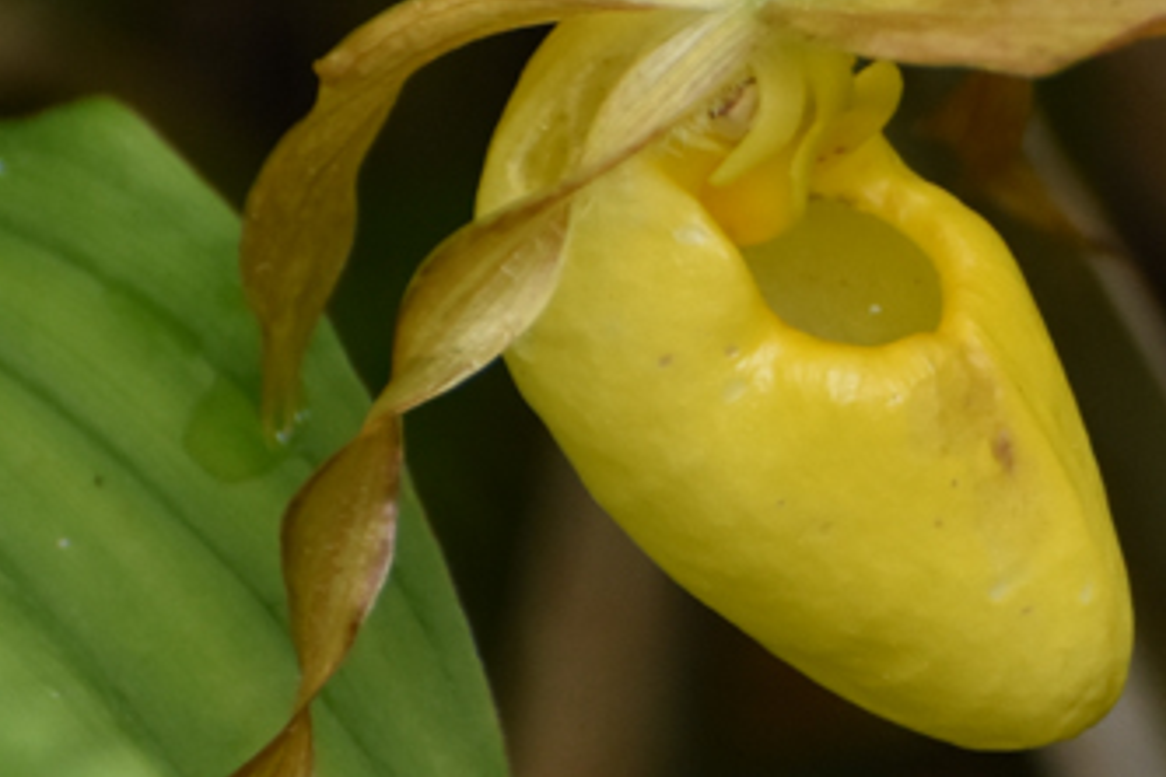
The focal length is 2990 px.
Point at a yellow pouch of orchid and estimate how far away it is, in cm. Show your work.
Position in the image: (824, 404)
Endpoints: (544, 47), (1083, 726)
Apparent size = sqrt((1083 - 544)**2 + (726 - 47)**2) = 867 px
Physical size ~ 3.9 cm
Distance from the camera = focal length * physical size / apparent size = 2990 * 3.9 / 867 = 13.4 cm
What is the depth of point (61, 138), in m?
0.134
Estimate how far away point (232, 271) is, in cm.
13.6
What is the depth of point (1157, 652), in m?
0.187
